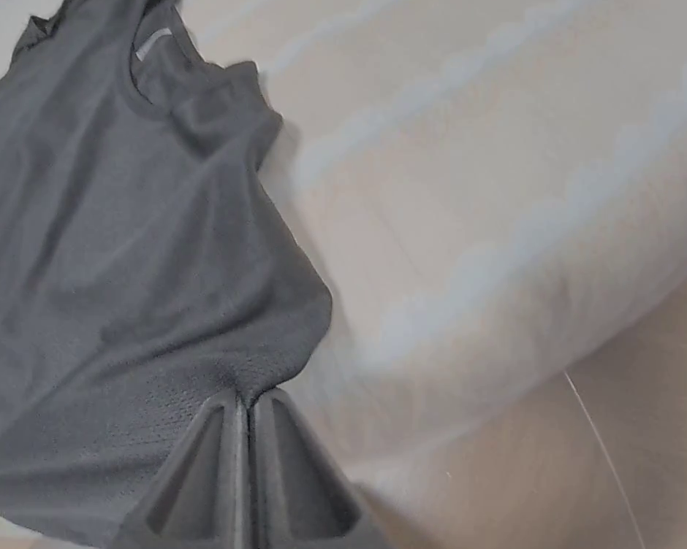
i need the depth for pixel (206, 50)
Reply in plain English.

That's 0.209 m.

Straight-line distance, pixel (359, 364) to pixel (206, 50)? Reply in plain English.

Close to 0.213 m.

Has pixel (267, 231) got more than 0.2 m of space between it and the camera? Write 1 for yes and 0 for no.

0

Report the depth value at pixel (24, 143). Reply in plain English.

It's roughly 0.213 m from the lens.

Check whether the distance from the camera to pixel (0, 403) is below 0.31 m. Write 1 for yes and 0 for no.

1

